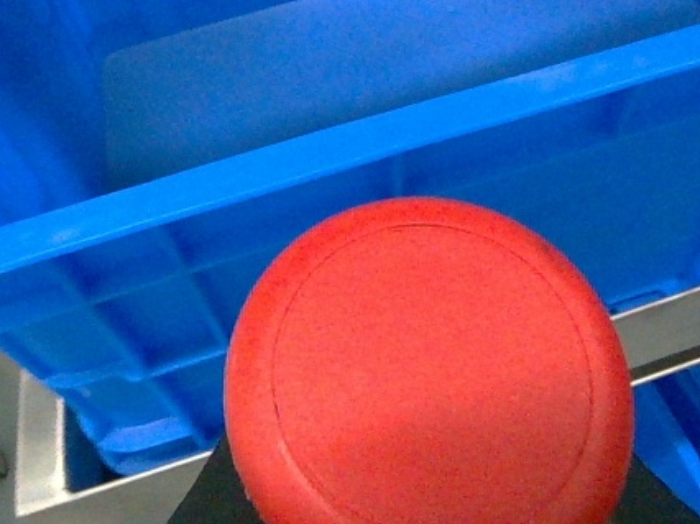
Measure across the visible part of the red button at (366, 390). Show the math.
True size ≈ 4.0 cm
Edge pixels: (224, 390), (631, 390)
Apparent size = 631 − 224 = 407 px
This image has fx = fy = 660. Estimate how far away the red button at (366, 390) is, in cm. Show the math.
Depth = focal length × true size ÷ apparent size = 660 × 4.0 ÷ 407 = 6.5 cm
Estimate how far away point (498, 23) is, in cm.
45.5
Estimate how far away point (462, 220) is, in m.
0.07
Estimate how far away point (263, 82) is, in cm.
44.2
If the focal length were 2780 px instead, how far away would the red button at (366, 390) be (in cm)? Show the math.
Depth = focal length × true size ÷ apparent size = 2780 × 4.0 ÷ 407 = 27.3 cm
